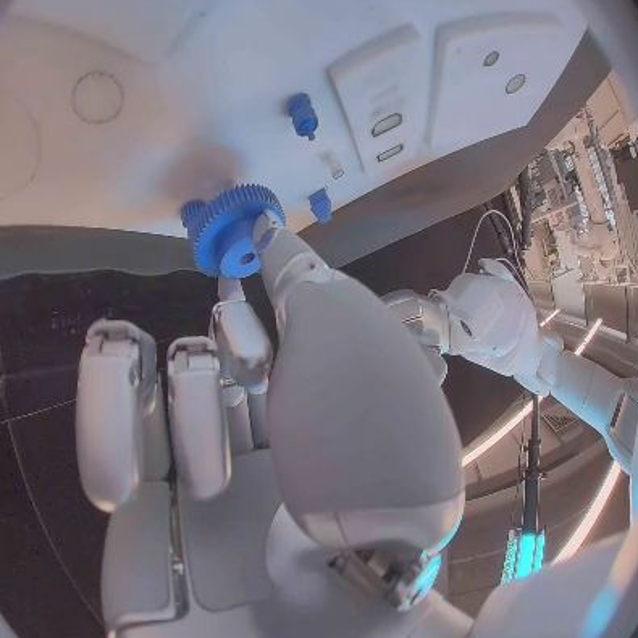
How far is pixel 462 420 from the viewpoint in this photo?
106.9 cm

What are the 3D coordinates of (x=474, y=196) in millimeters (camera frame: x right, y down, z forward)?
(361, -220, 404)

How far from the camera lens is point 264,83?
0.265ft

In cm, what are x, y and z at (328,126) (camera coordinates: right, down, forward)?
(1.0, -10.5, 12.7)

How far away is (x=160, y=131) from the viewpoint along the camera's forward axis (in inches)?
2.93

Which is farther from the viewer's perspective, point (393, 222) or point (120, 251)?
point (393, 222)

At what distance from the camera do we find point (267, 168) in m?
0.146

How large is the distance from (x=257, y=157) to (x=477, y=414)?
1425mm

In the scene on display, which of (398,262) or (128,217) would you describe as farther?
(398,262)

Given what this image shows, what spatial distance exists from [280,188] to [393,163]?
11.3 cm

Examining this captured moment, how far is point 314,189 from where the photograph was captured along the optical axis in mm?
203

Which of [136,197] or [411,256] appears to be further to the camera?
[411,256]

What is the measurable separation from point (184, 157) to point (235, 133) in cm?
3.2

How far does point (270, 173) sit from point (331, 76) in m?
0.082

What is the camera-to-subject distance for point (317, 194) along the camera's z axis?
207 millimetres

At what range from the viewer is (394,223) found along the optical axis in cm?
43.9

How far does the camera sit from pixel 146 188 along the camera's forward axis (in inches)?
3.95

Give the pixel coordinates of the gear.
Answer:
[231,230]
